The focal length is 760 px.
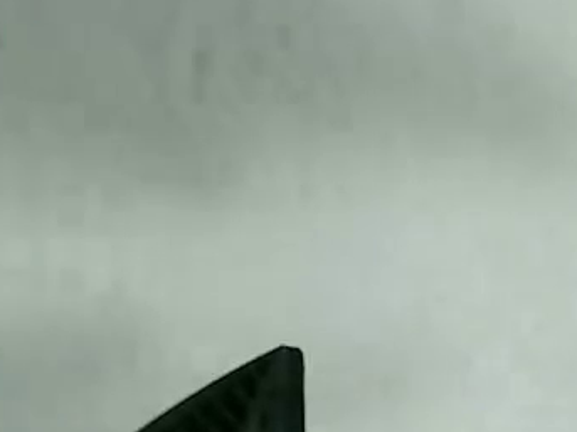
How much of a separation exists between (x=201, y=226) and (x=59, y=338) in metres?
0.04

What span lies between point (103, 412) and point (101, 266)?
0.03 metres

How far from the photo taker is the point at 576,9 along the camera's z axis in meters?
0.15

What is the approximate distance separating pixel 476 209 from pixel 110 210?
75mm

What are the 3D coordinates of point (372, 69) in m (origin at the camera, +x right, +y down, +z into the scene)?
(0.017, -0.029, 0.151)

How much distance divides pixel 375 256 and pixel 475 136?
3.2cm

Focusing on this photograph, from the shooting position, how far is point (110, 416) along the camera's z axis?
0.17 m

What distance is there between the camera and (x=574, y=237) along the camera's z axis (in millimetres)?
159

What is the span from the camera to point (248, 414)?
11.0 centimetres

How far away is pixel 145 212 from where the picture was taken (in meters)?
0.16

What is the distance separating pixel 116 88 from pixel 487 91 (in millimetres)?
73

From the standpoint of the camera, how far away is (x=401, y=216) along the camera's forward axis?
0.518 feet

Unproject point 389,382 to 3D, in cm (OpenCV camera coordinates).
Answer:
(2.2, 3.7, 16.7)

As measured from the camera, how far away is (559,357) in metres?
0.17

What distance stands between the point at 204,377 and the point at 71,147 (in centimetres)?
5.6

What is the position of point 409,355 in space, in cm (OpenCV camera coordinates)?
(2.7, 3.1, 16.6)

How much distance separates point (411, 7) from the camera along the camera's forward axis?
0.486ft

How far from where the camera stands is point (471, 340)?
0.17 meters
